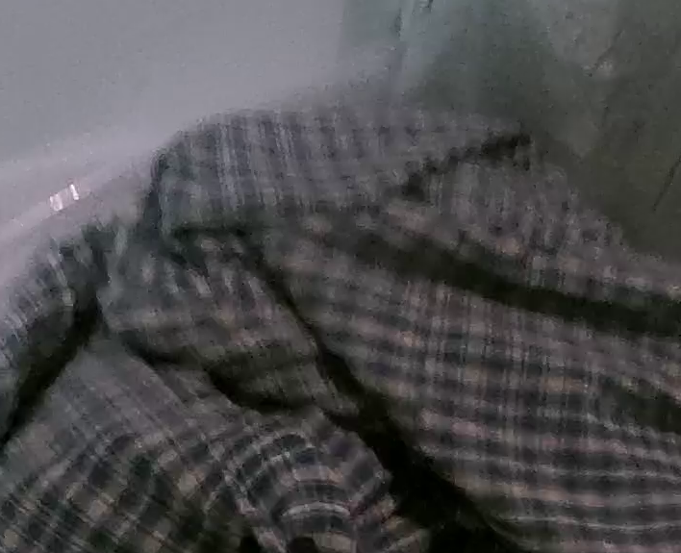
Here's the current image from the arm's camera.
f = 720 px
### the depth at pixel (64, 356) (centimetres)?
approximately 24.2 centimetres

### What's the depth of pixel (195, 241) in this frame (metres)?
approximately 0.259 metres

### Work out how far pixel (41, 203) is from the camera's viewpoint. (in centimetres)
approximately 29.7 centimetres

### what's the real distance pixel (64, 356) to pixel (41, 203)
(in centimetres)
approximately 9.0 centimetres

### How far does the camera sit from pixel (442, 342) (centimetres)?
approximately 24.7 centimetres

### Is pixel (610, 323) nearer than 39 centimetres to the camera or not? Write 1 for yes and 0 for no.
1

